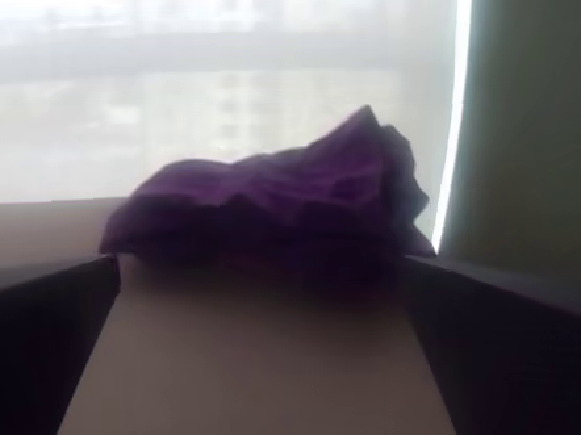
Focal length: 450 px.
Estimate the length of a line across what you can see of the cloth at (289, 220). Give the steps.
Real size ≈ 25.5 cm
Edge pixels: (148, 262), (417, 183)
Size in the image = sqrt((417 - 148)^2 + (262 - 183)^2) = 280 px
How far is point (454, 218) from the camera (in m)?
0.892
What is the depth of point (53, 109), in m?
0.726
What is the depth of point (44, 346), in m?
0.069
